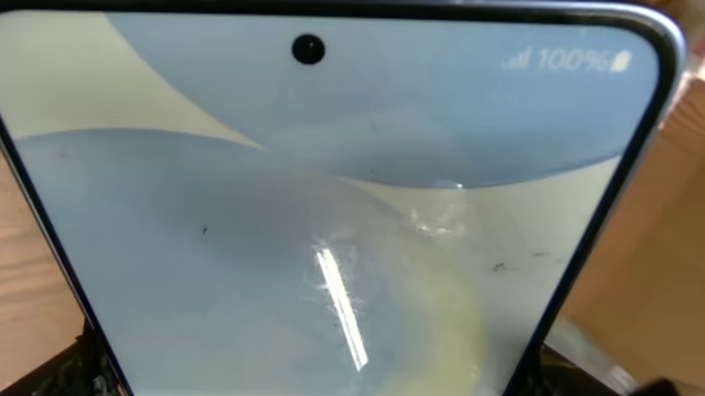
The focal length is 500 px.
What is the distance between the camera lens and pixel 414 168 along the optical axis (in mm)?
66

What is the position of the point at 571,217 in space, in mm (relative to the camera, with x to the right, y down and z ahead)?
(31, 3, 71)

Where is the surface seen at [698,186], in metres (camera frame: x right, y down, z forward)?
(0.545, -0.018, 0.809)

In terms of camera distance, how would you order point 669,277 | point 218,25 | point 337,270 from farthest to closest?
point 669,277 > point 337,270 > point 218,25

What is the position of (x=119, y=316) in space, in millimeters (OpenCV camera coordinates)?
(-39, 20, 81)

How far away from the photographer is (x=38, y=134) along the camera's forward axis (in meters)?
0.060

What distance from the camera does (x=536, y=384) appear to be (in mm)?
87

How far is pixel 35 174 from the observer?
0.063 meters

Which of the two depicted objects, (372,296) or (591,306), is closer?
(372,296)

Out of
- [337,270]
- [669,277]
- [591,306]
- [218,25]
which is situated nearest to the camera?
[218,25]

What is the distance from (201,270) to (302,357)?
0.088 ft

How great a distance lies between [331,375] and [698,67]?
0.480 metres

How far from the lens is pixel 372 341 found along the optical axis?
8.8 cm

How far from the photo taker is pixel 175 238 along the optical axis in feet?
0.237

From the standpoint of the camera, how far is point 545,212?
71mm

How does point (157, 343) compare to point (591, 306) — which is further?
point (591, 306)

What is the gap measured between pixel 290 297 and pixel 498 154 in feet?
0.130

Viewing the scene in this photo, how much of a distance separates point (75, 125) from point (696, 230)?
37.55 inches

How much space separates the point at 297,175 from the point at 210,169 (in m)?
0.012

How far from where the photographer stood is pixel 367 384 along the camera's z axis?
9.6 cm

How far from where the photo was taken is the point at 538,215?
0.234 feet

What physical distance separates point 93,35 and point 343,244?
0.140 ft

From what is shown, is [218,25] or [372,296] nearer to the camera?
[218,25]
